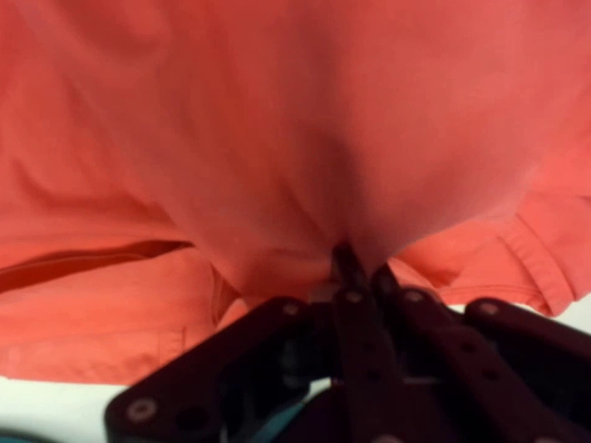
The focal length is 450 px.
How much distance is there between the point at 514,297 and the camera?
0.731 feet

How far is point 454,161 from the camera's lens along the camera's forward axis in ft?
0.498

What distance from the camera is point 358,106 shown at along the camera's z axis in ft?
0.447

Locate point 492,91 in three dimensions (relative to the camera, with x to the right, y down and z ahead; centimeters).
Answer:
(6.3, -4.1, 14.9)

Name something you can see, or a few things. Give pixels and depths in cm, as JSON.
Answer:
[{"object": "sweatshirt", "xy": [133, 136], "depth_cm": 14.5}]

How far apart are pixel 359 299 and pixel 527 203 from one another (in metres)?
0.120

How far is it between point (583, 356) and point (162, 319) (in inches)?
6.54

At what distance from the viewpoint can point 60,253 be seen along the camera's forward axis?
189mm

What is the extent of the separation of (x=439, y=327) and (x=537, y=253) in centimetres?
12.9

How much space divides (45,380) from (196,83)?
18.6cm

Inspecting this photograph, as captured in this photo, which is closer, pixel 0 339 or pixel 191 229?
pixel 191 229

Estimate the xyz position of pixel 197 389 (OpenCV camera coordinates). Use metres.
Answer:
(-0.020, 0.034, 0.091)

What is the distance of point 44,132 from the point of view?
164 millimetres

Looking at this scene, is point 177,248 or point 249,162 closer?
point 249,162

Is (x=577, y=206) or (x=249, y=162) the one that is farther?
(x=577, y=206)

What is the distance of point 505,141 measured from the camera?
15.8 cm

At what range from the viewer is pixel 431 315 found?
4.73 inches

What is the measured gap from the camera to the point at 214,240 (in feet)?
0.519
